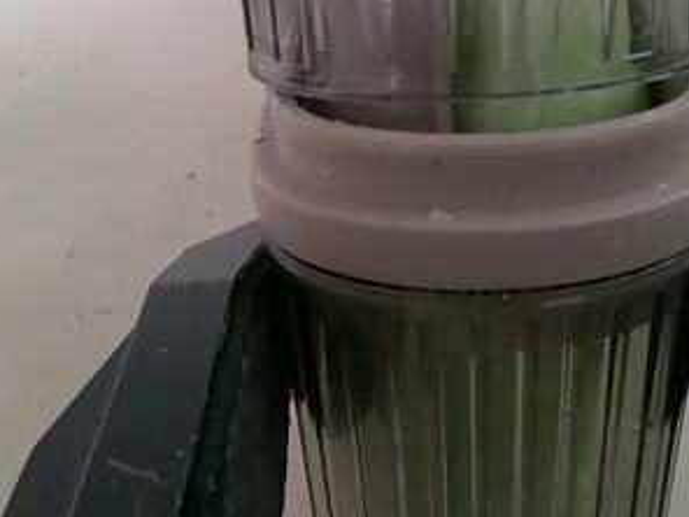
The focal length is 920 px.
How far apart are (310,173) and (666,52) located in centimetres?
3.0

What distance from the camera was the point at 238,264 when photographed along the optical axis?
0.079 m

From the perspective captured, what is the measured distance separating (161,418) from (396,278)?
0.79 inches

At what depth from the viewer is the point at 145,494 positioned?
0.201 feet

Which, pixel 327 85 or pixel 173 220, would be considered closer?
pixel 327 85

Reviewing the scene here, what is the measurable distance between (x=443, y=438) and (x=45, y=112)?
19.2 cm

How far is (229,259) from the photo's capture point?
0.080m

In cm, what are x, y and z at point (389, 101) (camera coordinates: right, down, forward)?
(0.4, -1.2, 6.9)

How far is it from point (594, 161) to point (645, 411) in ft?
0.085

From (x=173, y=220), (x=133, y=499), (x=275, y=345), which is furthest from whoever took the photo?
(x=173, y=220)

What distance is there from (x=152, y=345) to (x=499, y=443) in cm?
3.0

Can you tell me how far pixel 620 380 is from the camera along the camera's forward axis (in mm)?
78

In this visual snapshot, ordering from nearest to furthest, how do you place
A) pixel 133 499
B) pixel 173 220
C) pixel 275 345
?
pixel 133 499, pixel 275 345, pixel 173 220

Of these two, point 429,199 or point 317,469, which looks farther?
point 317,469

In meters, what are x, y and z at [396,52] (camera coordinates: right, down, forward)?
(0.004, -0.015, 0.068)

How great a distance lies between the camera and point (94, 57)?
26.6 centimetres

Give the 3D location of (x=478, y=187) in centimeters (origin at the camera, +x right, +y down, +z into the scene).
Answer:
(1.0, -0.5, 6.8)

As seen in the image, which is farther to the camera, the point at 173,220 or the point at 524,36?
the point at 173,220

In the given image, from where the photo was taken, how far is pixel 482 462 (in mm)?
80

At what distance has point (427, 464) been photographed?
8.3 centimetres

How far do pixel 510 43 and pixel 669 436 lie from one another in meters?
0.043

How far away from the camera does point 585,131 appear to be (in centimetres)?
6.7

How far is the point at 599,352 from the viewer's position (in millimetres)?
75
